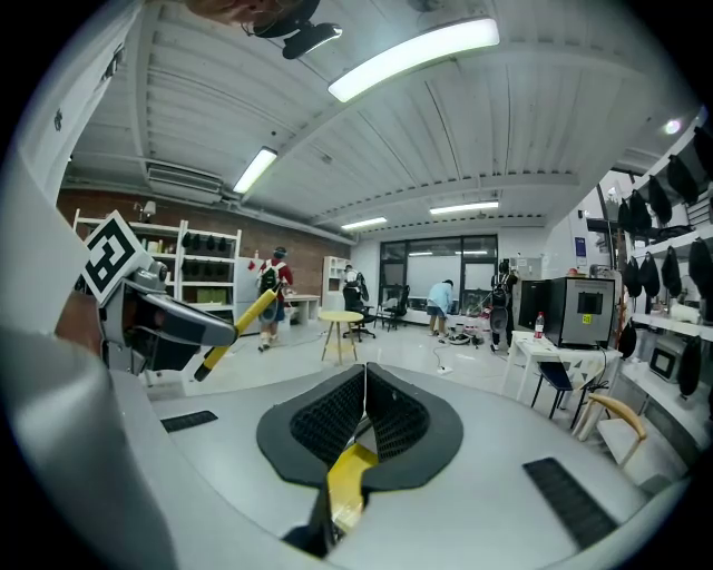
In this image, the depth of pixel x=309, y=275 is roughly 4.57m.
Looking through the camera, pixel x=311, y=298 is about 4.18m away.
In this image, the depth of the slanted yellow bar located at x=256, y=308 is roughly 0.17m.
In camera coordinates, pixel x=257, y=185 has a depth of 2.27m.
